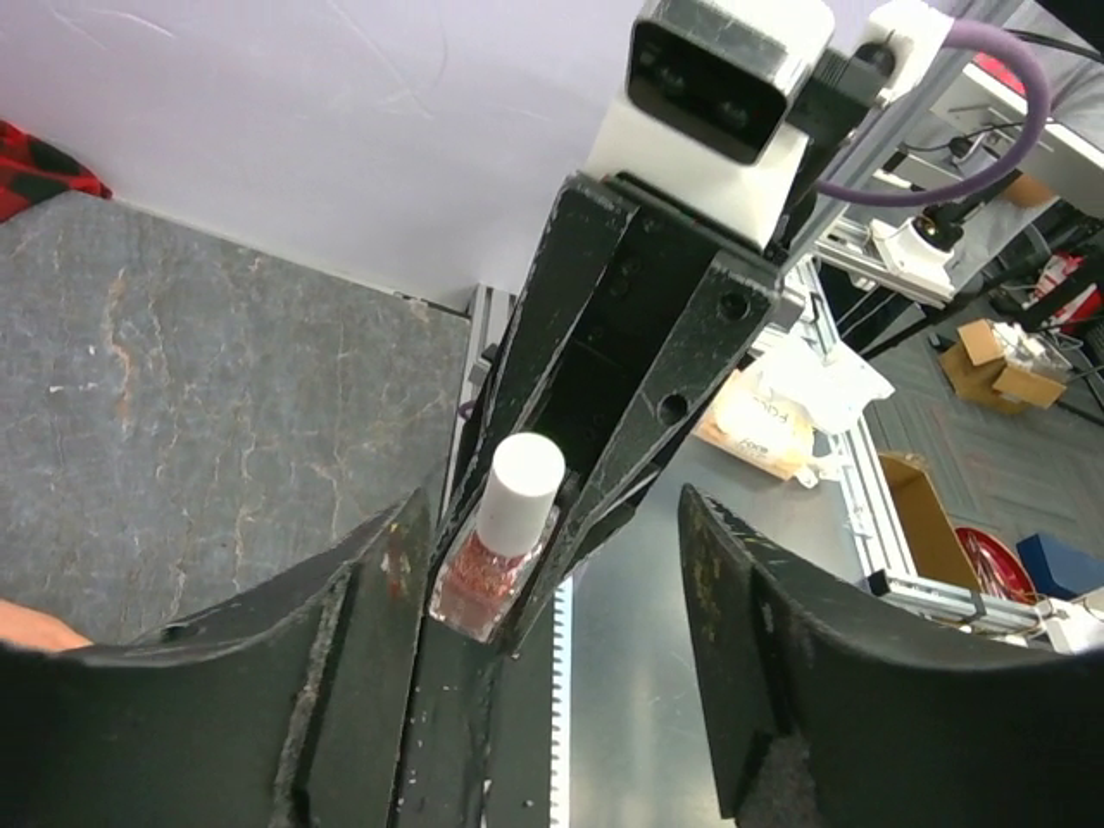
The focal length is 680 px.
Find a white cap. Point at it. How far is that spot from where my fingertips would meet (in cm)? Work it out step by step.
Where the fingertips would meet: at (554, 500), depth: about 14.9 cm
White cap: at (526, 466), depth: about 14.2 cm
Ahead = object depth - fingertip depth = 14.2 - 14.9 = -0.7 cm
Right of the fingertips: about -0.6 cm
Down from the fingertips: about -0.8 cm
Total distance = sqrt(ahead^2 + right^2 + down^2) = sqrt((-0.7)^2 + (-0.6)^2 + (-0.8)^2) = 1.2 cm
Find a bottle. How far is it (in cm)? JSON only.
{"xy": [495, 551], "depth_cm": 15.9}
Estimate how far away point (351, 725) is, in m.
0.091
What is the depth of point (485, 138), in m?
0.669
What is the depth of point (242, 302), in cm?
65.8
